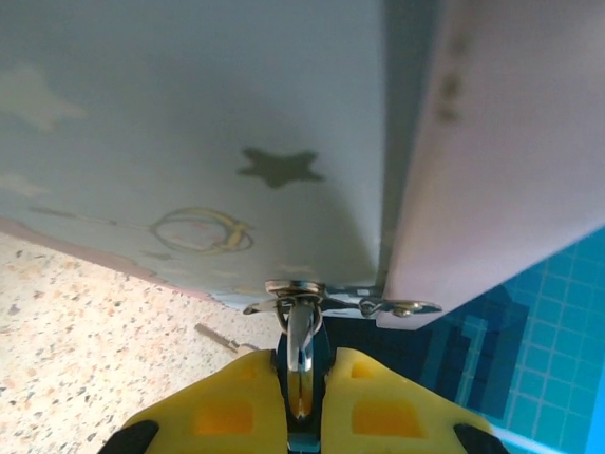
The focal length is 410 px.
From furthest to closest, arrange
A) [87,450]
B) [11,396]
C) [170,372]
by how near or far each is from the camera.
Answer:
[170,372] > [87,450] > [11,396]

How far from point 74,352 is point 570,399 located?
693 millimetres

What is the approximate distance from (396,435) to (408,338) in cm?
63.7

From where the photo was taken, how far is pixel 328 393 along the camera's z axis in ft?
0.23

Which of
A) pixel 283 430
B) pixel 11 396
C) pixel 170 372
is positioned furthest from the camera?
pixel 170 372

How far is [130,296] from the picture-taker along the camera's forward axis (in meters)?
0.15

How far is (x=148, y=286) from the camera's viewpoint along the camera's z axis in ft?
0.54

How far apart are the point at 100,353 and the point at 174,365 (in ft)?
0.21

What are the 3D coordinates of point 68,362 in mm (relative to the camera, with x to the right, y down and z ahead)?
(-76, 44, 132)

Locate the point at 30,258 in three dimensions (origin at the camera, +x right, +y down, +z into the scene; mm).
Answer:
(-72, 8, 108)

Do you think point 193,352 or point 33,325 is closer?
point 33,325

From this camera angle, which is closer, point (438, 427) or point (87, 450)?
point (438, 427)

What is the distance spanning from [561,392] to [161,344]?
640mm

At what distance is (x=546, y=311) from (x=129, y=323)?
656 millimetres

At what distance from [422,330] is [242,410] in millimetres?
642

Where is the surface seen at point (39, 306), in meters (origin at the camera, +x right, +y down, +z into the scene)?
(-0.075, 0.023, 0.115)

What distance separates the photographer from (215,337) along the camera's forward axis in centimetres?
24.9

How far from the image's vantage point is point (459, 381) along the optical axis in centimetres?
63.4

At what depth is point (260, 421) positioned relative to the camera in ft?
0.21

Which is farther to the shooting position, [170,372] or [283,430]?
[170,372]

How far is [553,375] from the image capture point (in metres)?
0.61

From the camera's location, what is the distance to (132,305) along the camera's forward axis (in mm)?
158

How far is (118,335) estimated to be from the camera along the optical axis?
154 mm
